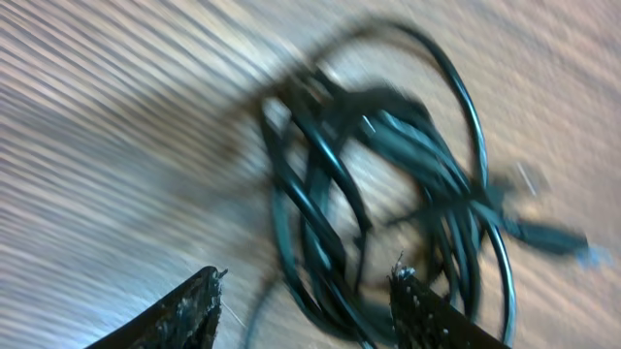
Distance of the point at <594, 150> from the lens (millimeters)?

199

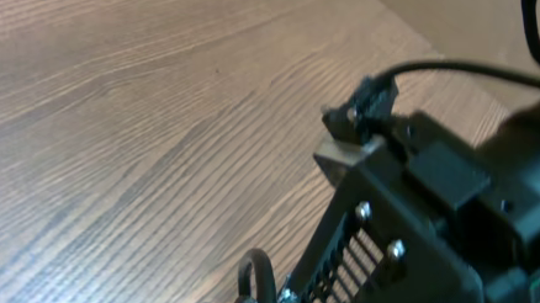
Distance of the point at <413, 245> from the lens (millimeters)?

130

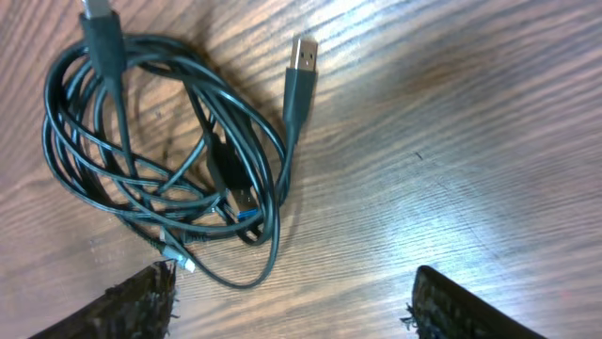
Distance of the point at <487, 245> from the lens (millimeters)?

158

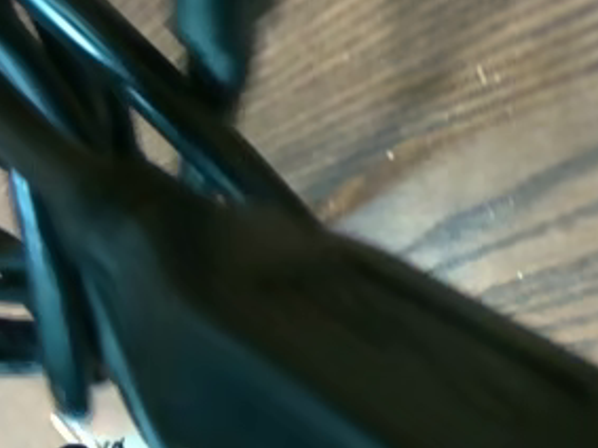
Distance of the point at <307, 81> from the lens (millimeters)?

162

